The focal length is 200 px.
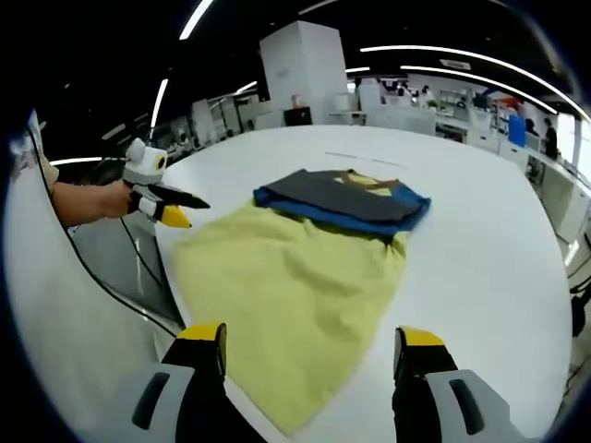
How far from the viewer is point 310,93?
2.354 metres

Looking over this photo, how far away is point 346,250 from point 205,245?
23.2cm

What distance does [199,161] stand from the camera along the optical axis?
101.8cm

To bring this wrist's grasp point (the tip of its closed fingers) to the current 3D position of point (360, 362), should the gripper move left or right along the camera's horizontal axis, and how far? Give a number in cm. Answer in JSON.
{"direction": "right", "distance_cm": 3.6}

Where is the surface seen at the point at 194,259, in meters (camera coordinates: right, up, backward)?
(-0.180, -0.039, -0.281)

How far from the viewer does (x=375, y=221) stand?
258mm

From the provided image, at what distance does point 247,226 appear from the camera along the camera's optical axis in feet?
1.040

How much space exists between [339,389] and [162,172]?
41.3 centimetres

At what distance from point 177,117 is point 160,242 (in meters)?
5.822

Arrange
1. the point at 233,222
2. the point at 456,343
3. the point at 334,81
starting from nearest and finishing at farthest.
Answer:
the point at 456,343
the point at 233,222
the point at 334,81

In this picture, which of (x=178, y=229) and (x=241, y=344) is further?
(x=178, y=229)

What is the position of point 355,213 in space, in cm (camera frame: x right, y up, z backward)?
(7.5, 3.3, -28.3)

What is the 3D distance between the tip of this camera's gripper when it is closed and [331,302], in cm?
5.8

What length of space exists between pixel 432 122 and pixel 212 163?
119.0cm

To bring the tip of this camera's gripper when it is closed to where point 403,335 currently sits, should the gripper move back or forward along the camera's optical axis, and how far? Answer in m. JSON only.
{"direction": "back", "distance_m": 0.047}

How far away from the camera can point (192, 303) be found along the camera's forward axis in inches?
8.35

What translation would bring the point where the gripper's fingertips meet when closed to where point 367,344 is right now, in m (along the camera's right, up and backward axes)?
(0.043, -0.040, -0.019)

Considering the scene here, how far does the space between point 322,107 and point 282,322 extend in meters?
3.150

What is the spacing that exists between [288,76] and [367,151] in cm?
295.4

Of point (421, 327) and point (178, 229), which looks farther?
point (178, 229)

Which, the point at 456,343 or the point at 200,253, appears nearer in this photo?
the point at 456,343

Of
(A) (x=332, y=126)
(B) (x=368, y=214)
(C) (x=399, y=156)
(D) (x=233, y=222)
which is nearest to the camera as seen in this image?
(B) (x=368, y=214)

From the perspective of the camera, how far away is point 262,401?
0.380 feet

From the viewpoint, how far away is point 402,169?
1.424 feet

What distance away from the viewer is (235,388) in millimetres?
127

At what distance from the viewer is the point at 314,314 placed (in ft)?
0.592

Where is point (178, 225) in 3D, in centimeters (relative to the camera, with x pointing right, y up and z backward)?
(-18.4, 1.5, -24.4)
